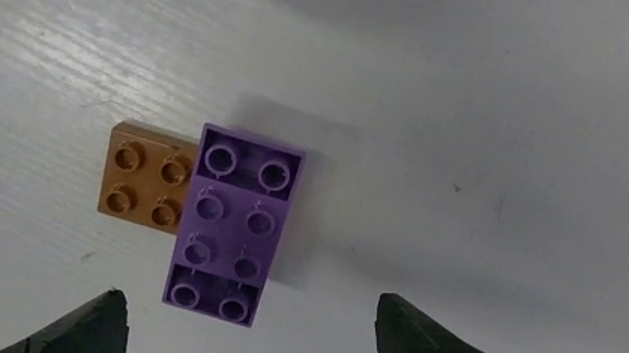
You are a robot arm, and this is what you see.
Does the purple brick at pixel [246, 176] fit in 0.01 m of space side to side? No.
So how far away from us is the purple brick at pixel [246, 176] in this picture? 0.182 m.
